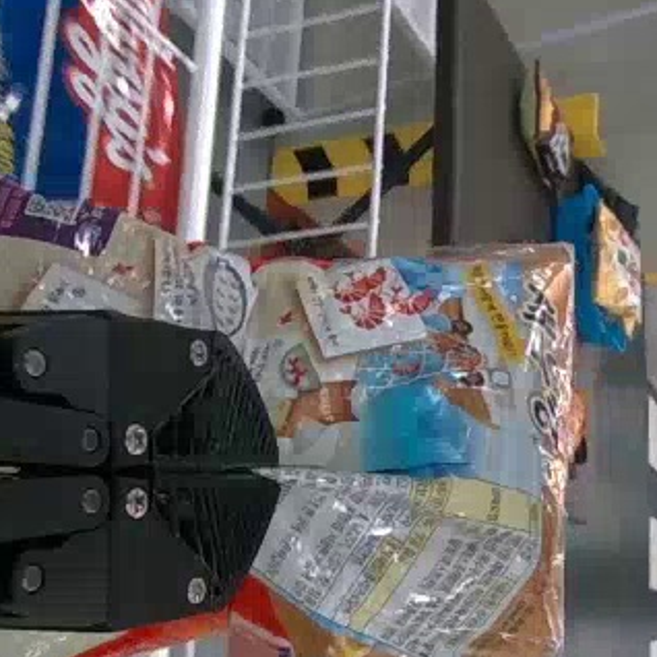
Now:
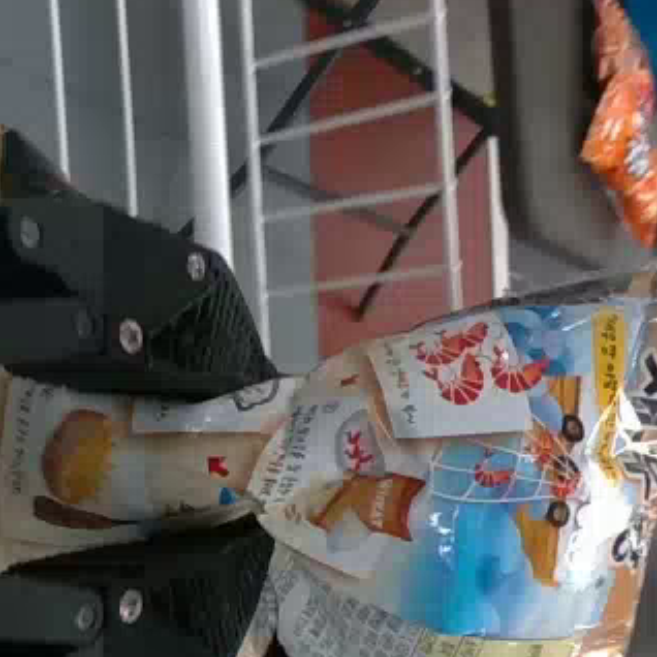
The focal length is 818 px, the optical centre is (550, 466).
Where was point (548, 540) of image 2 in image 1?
moved
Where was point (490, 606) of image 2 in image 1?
moved
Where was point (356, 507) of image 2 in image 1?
moved
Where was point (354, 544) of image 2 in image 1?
moved
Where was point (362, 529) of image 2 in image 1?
moved
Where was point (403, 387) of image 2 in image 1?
moved
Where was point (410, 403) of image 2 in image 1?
moved
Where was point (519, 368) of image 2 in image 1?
moved
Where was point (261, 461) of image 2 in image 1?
out of view
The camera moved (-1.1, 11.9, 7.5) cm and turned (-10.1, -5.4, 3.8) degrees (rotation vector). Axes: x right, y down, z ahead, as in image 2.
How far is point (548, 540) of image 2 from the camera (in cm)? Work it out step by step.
In image 1: it moved, so can't triangulate
Depth by eye ~ 15.9 cm
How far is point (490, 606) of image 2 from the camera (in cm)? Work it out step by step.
In image 1: it moved, so can't triangulate
Depth by eye ~ 15.7 cm
